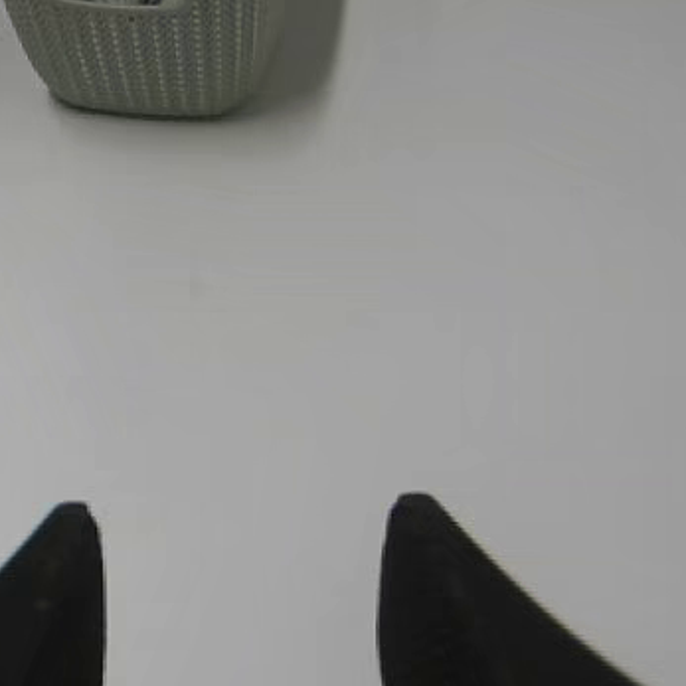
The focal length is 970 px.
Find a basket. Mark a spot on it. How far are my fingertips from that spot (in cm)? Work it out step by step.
Where the fingertips would meet: pixel (247, 574), depth: about 12.1 cm
Basket: pixel (188, 56), depth: about 49.0 cm
Forward = object depth - fingertip depth = 49.0 - 12.1 = 36.9 cm
Right of the fingertips: about -3.3 cm
Down from the fingertips: about -18.4 cm
Total distance = sqrt(forward^2 + right^2 + down^2) = sqrt(36.9^2 + (-3.3)^2 + (-18.4)^2) = 41.4 cm
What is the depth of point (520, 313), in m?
0.446
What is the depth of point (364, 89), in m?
0.548
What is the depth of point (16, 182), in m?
0.508
